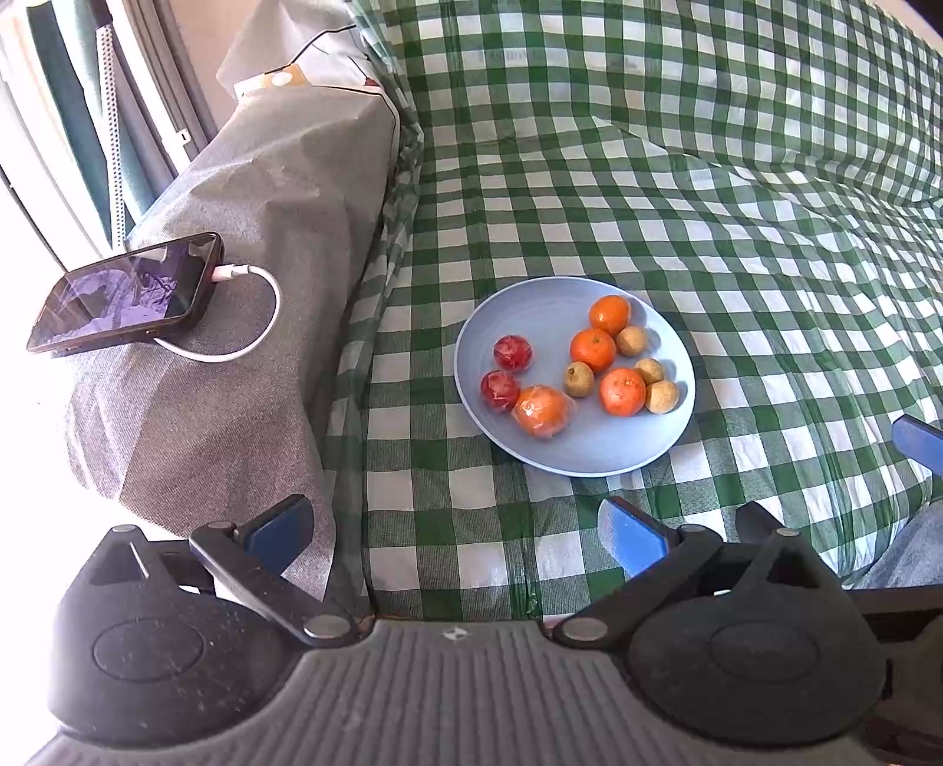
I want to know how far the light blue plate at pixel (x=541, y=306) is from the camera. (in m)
I'd estimate 0.384 meters.
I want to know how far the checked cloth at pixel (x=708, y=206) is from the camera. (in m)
I'd estimate 0.481 meters.
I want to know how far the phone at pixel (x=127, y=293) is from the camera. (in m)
I'd estimate 0.206 meters.
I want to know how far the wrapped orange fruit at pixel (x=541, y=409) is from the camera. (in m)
I'd estimate 0.301 meters.
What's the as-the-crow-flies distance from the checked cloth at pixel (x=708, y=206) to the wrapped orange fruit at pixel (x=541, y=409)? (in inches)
My estimate is 16.6 inches.
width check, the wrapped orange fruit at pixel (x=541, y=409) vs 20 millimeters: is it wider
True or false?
True.
